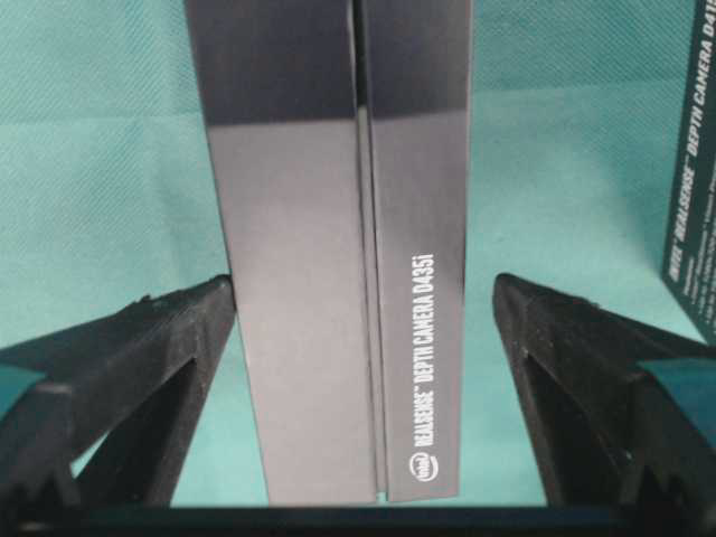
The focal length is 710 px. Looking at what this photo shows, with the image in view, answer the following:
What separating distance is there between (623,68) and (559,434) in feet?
0.476

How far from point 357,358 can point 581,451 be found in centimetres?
6.0

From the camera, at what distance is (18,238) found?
0.801 feet

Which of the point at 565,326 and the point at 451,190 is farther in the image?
the point at 451,190

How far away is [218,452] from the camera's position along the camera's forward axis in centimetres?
30.5

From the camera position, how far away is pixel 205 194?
240mm

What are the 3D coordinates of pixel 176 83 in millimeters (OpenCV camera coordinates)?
(-57, -50, 220)

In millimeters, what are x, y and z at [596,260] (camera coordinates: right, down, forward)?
(91, 6, 268)

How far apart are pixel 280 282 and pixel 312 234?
0.58 inches

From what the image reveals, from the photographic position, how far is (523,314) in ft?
0.442

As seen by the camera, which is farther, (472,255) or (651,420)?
(472,255)

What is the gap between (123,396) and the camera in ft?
0.339

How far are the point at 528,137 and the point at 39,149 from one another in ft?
0.533

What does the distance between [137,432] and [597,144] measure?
0.598 feet

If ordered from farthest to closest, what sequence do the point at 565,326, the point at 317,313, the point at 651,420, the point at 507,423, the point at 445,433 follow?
the point at 507,423
the point at 445,433
the point at 317,313
the point at 565,326
the point at 651,420

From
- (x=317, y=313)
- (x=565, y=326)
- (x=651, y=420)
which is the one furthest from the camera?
(x=317, y=313)

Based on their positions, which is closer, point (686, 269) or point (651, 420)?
point (651, 420)

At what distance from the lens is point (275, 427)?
181mm

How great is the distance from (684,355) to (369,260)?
0.231 ft

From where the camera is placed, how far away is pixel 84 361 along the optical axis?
0.100 metres

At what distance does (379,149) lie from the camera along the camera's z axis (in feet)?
0.463

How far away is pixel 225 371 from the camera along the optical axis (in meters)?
0.283

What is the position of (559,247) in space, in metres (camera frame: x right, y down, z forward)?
(0.076, 0.001, 0.265)
